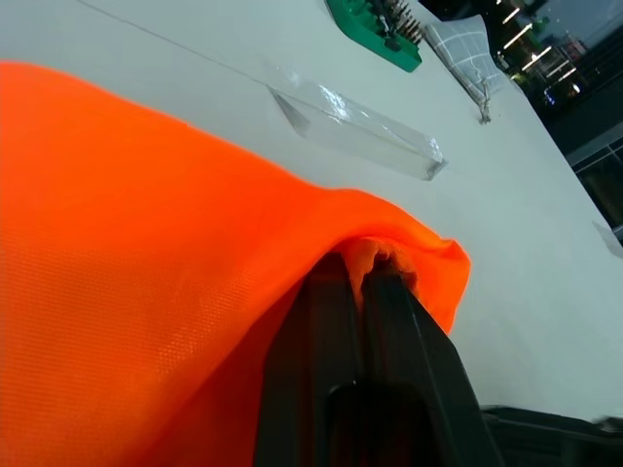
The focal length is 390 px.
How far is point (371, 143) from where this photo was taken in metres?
0.260

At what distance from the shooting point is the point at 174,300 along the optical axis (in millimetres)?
74

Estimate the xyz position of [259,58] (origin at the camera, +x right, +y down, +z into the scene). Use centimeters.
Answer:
(-3.1, -10.6, 22.8)

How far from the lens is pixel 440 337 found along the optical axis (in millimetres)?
66

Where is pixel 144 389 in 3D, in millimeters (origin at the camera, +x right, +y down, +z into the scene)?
(-29, 27, 66)

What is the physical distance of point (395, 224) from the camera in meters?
0.096

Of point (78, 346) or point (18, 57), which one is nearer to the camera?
point (78, 346)

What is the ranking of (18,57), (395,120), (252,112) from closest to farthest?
(18,57)
(252,112)
(395,120)

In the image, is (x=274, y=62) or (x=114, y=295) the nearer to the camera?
(x=114, y=295)

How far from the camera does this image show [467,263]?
121mm

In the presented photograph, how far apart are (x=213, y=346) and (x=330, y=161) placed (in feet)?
0.542

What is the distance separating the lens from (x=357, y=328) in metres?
0.066

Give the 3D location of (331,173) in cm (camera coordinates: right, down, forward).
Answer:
(1.1, -3.5, 21.6)

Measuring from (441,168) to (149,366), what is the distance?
0.290 metres

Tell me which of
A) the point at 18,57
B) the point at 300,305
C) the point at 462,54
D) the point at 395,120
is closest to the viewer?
the point at 300,305

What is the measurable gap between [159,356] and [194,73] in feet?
0.520

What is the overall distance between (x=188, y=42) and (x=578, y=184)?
701mm

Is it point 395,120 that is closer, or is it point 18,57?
point 18,57

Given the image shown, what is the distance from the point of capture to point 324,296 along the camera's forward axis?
69 millimetres

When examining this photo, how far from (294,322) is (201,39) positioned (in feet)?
0.626

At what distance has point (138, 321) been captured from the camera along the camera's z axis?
0.234ft

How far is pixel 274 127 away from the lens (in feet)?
0.671
